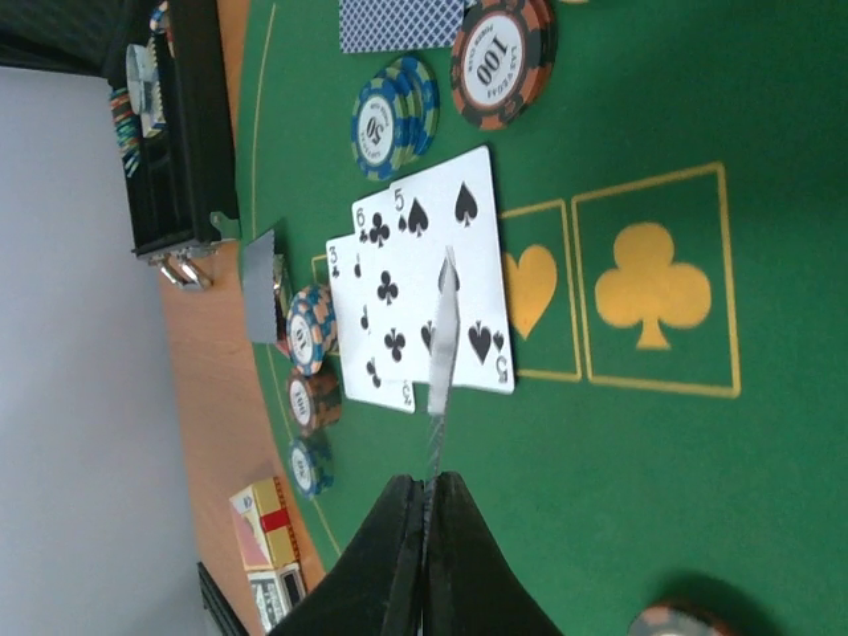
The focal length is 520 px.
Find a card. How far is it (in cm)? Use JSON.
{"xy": [366, 384], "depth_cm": 26.5}
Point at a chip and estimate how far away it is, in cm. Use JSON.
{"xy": [496, 56], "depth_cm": 15.9}
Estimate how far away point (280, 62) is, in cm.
29.4
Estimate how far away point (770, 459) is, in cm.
11.9
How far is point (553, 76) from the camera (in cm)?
15.1
